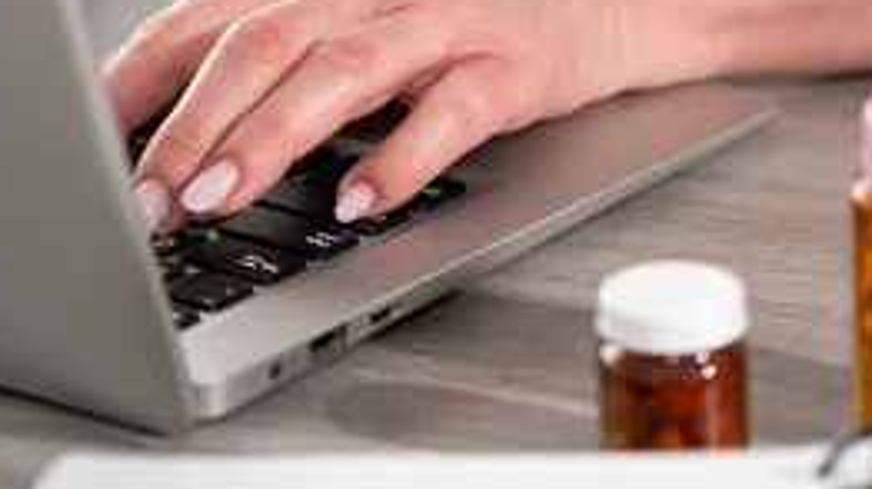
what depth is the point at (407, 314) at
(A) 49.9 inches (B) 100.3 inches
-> (A)
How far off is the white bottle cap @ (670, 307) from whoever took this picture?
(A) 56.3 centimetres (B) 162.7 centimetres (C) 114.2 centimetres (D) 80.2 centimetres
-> (C)
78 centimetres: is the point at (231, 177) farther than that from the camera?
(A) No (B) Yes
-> (B)
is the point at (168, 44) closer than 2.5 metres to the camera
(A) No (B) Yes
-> (B)
